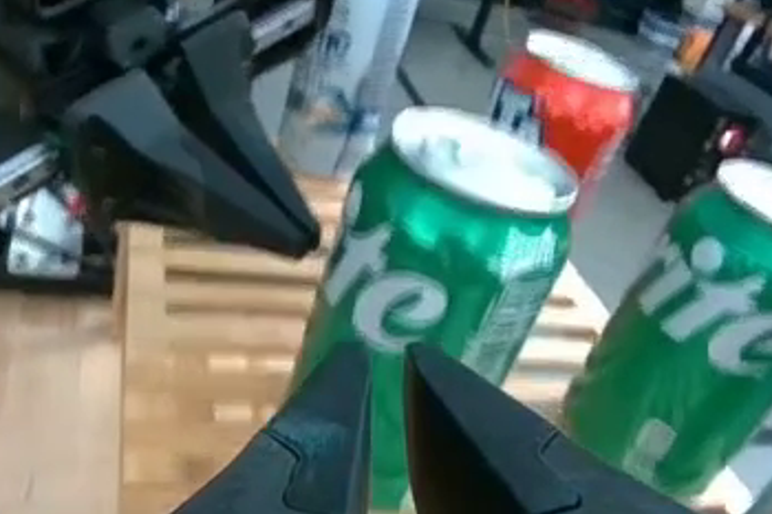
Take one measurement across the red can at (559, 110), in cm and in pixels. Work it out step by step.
Actual size ≈ 5.9 cm
Edges: (500, 75), (615, 145)
Apparent size = sqrt((615 - 500)^2 + (145 - 75)^2) = 135 px
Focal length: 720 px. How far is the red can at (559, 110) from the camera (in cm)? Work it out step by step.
Depth = focal length * actual size / apparent size = 720 * 5.9 / 135 = 31.5 cm
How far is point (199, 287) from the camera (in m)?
0.317
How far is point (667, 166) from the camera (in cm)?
324.3
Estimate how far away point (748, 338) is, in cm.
22.8
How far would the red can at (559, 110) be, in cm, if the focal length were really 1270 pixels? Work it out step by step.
Depth = focal length * actual size / apparent size = 1270 * 5.9 / 135 = 55.5 cm
